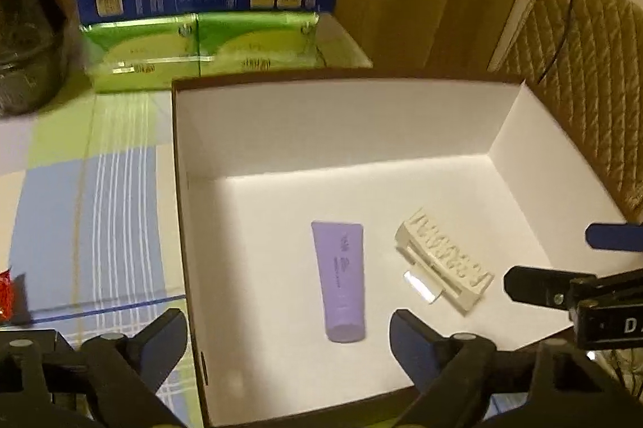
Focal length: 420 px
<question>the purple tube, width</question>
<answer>34 mm</answer>
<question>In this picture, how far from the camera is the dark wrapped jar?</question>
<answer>321 mm</answer>
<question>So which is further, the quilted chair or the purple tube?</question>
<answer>the quilted chair</answer>
